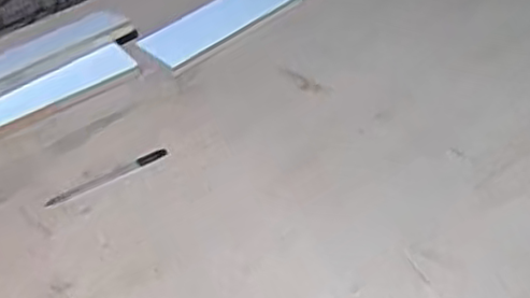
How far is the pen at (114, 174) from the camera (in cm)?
91.6
